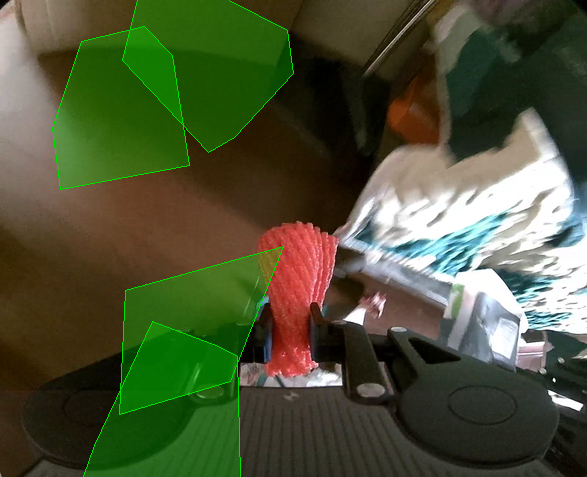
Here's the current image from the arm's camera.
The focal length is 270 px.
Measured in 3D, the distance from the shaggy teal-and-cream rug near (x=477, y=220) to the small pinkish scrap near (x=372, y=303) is 347mm.
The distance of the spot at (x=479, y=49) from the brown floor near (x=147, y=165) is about 534mm.
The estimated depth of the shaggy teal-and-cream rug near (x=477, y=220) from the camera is 162mm.
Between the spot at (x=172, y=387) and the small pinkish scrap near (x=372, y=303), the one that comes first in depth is the spot at (x=172, y=387).
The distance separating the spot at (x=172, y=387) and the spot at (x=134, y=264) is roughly 386mm.
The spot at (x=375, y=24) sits 452mm from the camera.
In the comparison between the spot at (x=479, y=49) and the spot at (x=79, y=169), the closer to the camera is the spot at (x=479, y=49).
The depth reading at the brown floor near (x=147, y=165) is 423mm.
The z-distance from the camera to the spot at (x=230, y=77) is 522mm.
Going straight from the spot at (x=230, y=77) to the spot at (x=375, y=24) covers 360mm.
